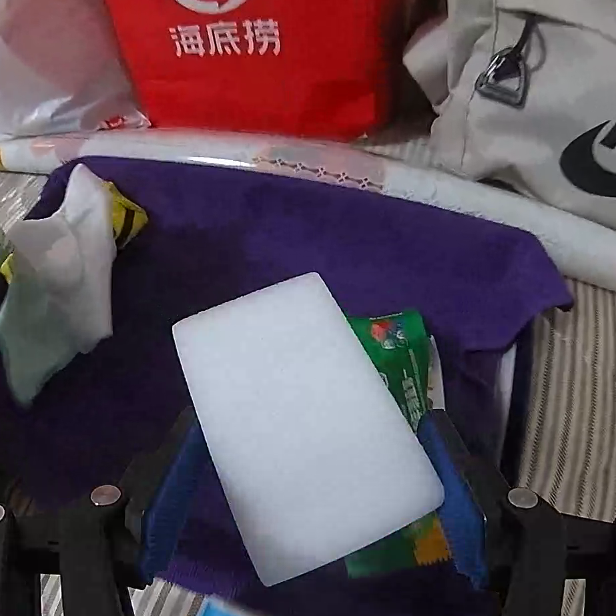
**The purple towel seen at (225, 233) — depth? Answer in cm.**
25.3

**Quick check: width of the white foam block? Answer in cm.**
4.8

**The white foam block vs the green snack packet seen at (396, 342), which is nearer the lens?**
white foam block

**Next, the distance between the white foam block seen at (322, 466) and the green snack packet seen at (396, 342). Answer in cm.**
11.4

